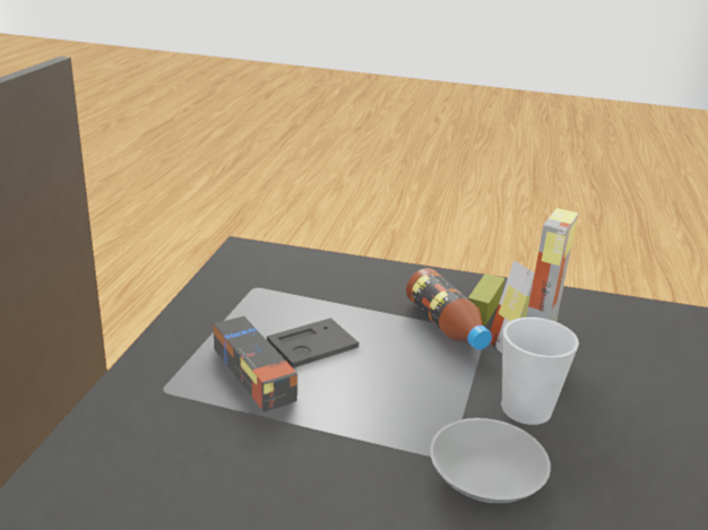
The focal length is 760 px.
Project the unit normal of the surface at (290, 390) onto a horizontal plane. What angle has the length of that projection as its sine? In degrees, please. 90°
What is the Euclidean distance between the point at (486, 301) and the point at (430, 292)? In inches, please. 3 in
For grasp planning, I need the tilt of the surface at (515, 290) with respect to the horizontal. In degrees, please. 78°
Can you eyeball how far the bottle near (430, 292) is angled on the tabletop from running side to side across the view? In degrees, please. 65°
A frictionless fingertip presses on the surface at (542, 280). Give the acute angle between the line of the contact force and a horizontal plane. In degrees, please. 0°
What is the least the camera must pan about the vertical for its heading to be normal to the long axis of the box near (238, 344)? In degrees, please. 58°
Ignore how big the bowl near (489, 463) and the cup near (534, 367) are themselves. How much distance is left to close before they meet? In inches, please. 2 in
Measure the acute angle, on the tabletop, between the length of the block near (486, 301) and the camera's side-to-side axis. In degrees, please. 65°
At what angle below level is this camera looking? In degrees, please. 27°
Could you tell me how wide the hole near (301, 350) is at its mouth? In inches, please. 1 in
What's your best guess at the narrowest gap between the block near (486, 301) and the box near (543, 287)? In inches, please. 3 in
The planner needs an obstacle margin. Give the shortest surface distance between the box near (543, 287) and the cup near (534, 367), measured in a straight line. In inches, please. 2 in
